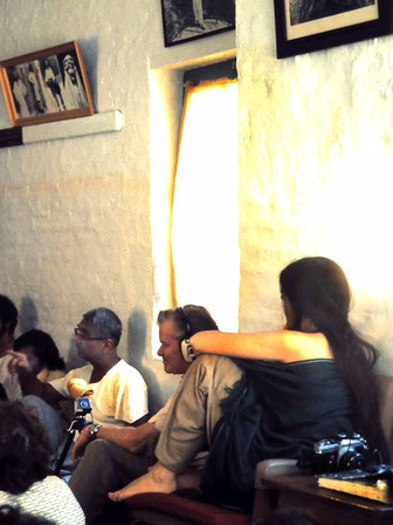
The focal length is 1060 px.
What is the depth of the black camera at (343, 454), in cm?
402.7
